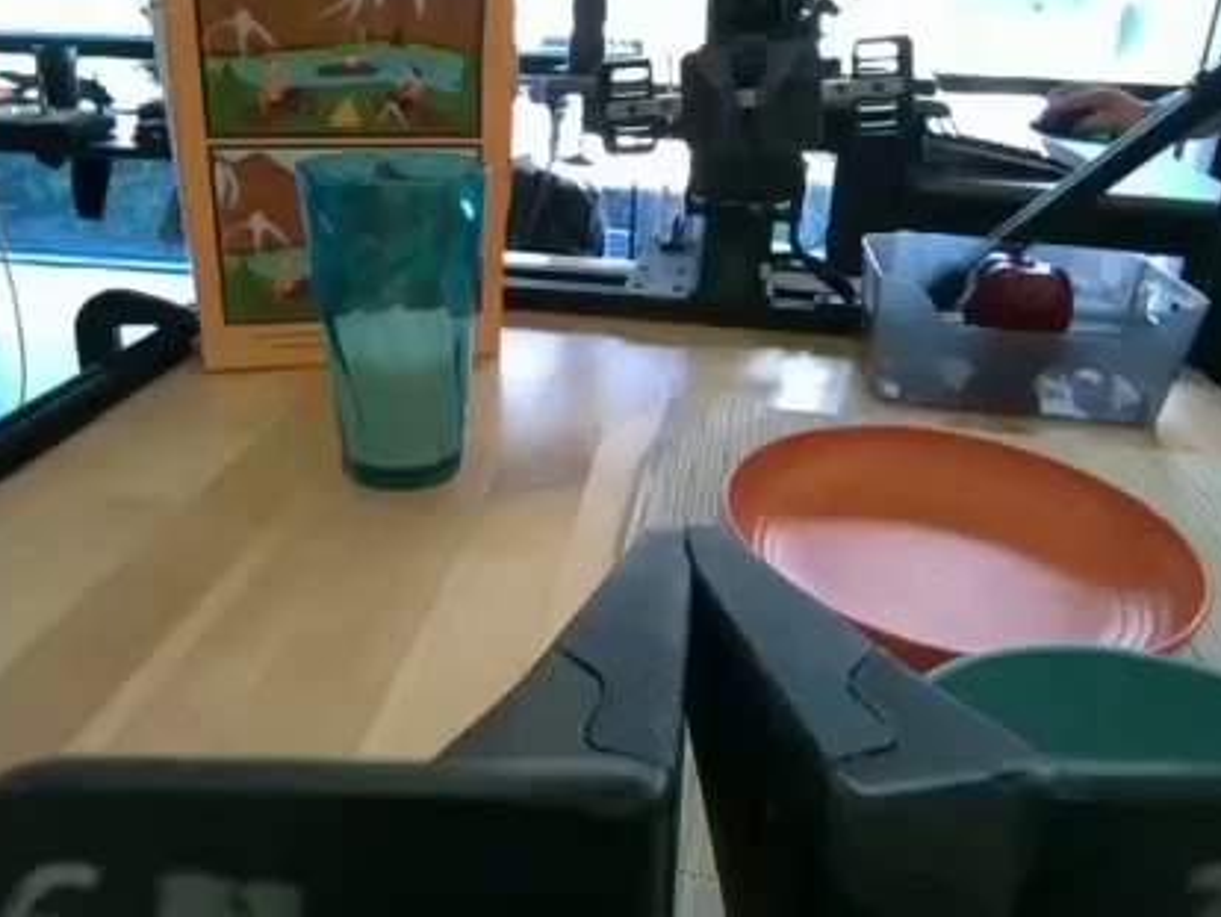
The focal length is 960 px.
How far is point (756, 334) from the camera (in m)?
0.735
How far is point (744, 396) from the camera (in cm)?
62.0
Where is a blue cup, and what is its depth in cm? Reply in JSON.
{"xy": [390, 199], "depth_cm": 42.3}
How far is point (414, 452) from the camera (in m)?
0.479
